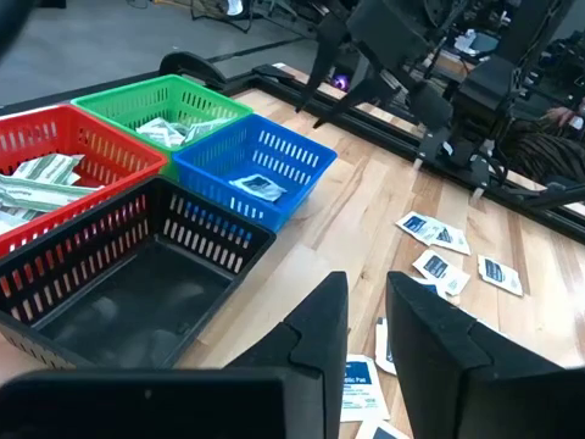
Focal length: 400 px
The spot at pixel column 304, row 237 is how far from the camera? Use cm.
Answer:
40.2 centimetres
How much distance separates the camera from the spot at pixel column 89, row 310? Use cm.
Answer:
27.4 centimetres
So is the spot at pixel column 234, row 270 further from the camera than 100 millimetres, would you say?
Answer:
yes
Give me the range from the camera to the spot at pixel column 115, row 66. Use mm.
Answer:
2590 millimetres
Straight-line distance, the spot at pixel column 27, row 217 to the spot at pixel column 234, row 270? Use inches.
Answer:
6.0 inches
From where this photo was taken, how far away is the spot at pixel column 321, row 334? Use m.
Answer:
0.069 metres
